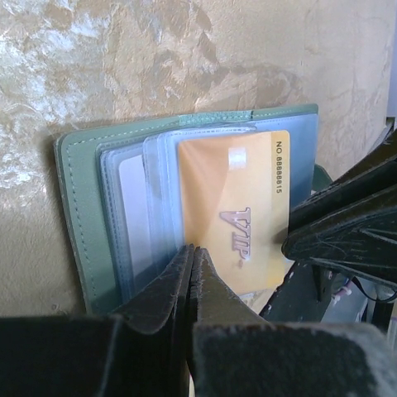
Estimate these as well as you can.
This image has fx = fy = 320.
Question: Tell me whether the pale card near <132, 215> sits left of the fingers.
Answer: yes

